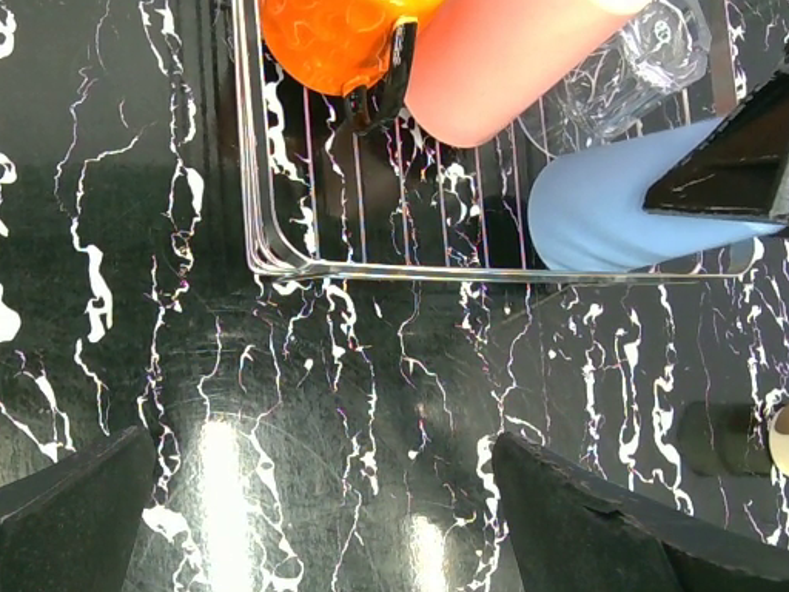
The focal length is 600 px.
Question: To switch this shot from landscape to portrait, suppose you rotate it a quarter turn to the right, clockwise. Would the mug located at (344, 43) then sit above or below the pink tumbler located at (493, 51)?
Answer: above

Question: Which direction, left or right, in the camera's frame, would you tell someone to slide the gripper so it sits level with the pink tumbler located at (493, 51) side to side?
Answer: right

